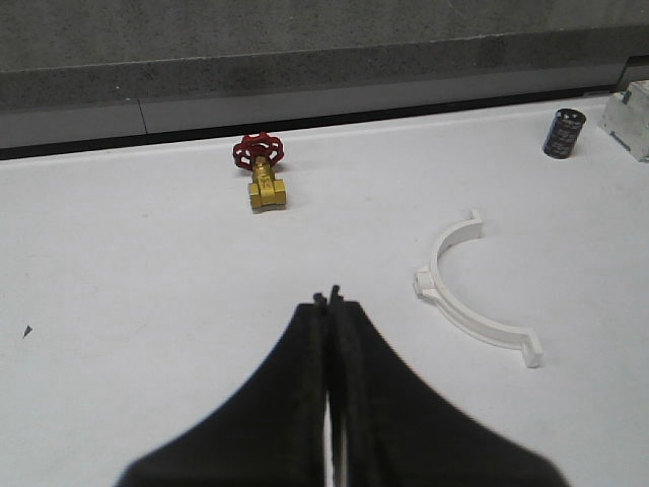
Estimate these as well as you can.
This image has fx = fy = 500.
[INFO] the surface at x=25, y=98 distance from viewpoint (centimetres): 48.7
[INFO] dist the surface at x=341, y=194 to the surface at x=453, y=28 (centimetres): 24.0
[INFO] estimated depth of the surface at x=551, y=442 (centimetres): 32.4
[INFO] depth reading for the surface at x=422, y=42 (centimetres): 54.1
